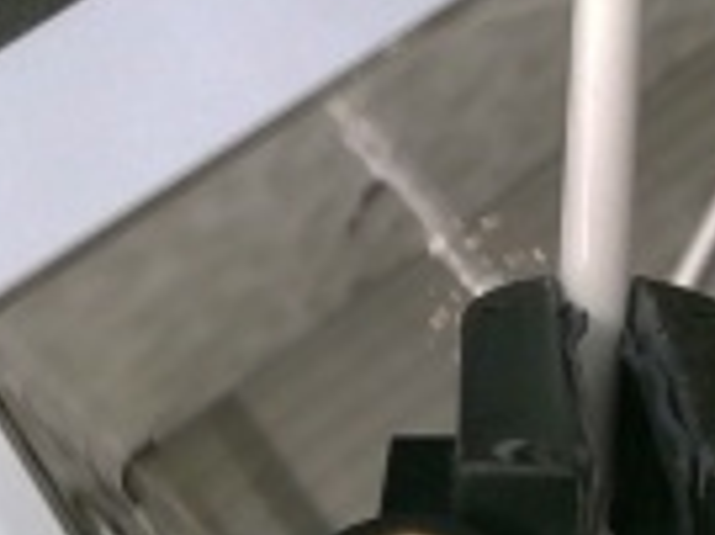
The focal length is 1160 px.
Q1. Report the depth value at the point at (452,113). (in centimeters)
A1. about 29.0 cm

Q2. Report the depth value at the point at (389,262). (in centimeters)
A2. about 31.4 cm

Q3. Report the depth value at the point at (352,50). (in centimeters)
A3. about 36.7 cm

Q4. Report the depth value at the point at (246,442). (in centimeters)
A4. about 30.1 cm

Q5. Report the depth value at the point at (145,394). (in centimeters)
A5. about 29.2 cm

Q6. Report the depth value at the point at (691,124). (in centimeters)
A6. about 31.9 cm

